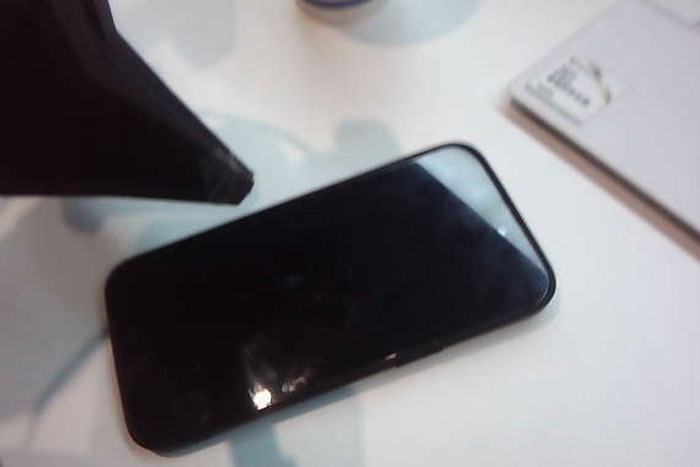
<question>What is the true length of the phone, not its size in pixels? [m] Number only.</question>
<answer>0.164</answer>
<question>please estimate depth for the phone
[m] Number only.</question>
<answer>0.211</answer>
